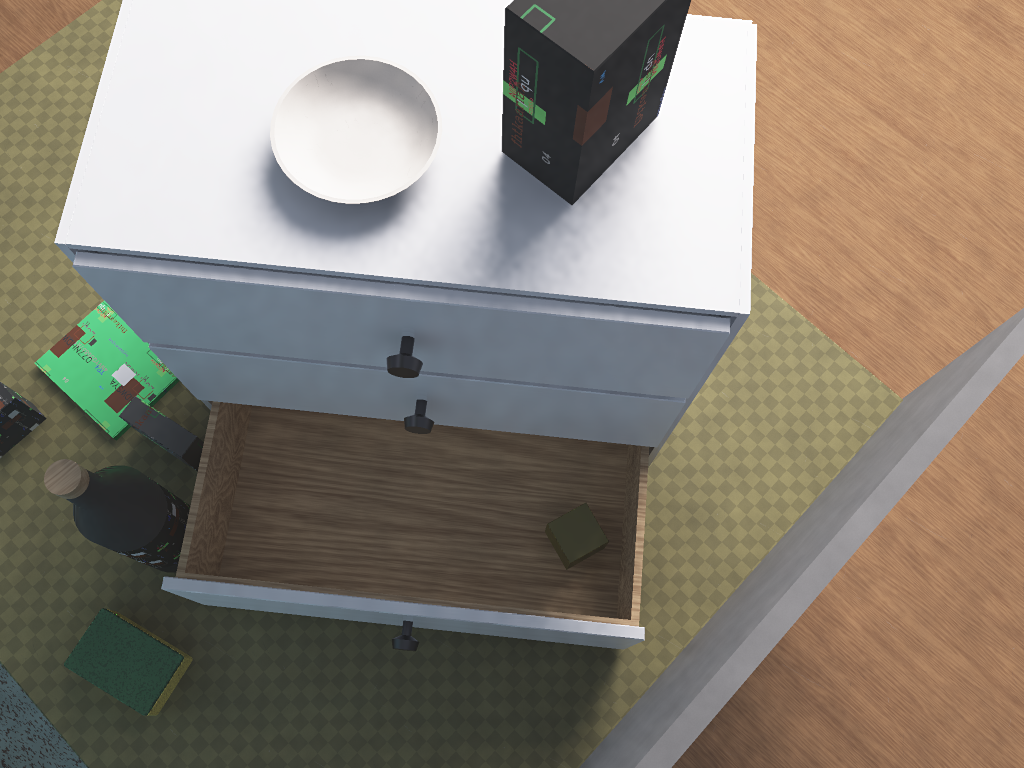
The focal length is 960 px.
Between the block at (576, 536) and the bottle at (123, 511), the nearer to the camera turns out to be the bottle.
Relative to the camera, the box at (163, 432) sits at a depth of 104.0 cm.
Going straight from the block at (576, 536) to the surface at (500, 510) covers 10.1 cm.
The surface at (493, 177) is at a depth of 68.6 cm.
The camera is separated from the surface at (500, 510) by 108.5 cm.
Seen from the camera, of the surface at (66, 169) and the surface at (954, 152) the further one is the surface at (954, 152).
As far as I can tell, the surface at (36, 645) is 103.7 cm from the camera.
From the lens, the surface at (745, 603) is about 92.3 cm away.
